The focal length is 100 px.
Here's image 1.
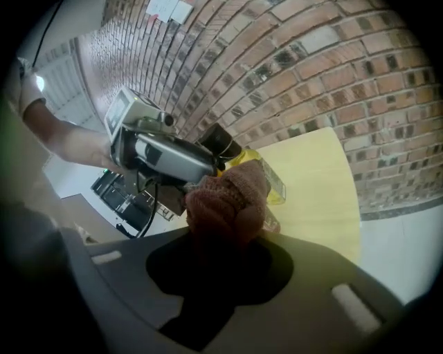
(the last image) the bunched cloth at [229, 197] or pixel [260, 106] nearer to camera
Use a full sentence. Between the bunched cloth at [229, 197] and pixel [260, 106], the one more in the foreground is the bunched cloth at [229, 197].
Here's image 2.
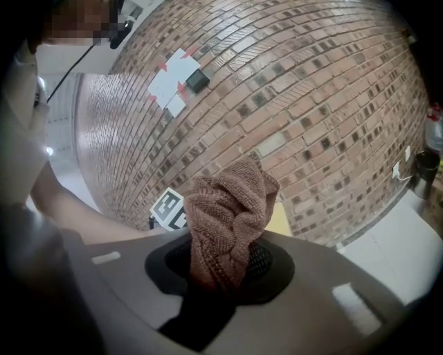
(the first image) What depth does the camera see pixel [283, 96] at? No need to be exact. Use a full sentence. Relative to the camera, pixel [283, 96] sits at a depth of 273mm.
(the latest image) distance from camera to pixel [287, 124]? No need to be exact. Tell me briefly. In camera coordinates, pixel [287, 124] has a depth of 357mm.
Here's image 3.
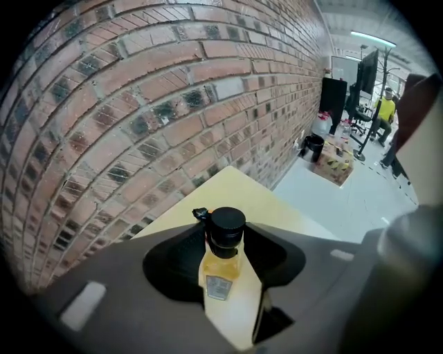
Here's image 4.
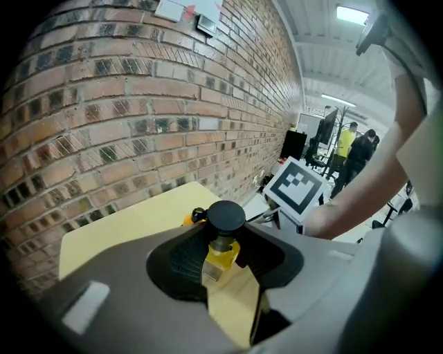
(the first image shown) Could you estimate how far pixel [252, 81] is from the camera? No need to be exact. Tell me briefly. The camera is separated from pixel [252, 81] by 290mm.
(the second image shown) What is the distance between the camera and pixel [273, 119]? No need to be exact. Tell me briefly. The distance between the lens and pixel [273, 119] is 367mm.
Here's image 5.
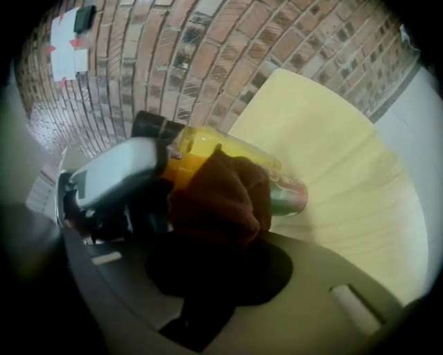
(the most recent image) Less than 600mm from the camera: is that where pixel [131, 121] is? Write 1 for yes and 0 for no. 1
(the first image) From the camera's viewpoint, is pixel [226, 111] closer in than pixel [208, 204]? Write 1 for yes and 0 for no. 0
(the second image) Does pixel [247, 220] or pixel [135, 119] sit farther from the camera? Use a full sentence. As for pixel [247, 220] and pixel [135, 119], the farther away is pixel [135, 119].
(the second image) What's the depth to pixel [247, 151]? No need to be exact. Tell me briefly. The z-distance from the camera to pixel [247, 151] is 443mm.
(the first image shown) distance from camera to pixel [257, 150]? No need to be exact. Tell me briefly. Looking through the camera, pixel [257, 150] is about 492mm away.
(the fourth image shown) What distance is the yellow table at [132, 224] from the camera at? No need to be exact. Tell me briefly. The depth of the yellow table at [132, 224] is 240mm.
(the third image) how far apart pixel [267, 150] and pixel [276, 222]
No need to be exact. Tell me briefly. The distance of pixel [267, 150] from pixel [276, 222] is about 474mm.
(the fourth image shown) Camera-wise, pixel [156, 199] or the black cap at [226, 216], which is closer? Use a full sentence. Between pixel [156, 199] and the black cap at [226, 216], the lens is nearest to the black cap at [226, 216].
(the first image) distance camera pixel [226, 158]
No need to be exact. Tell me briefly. The estimated depth of pixel [226, 158] from the camera is 132mm.
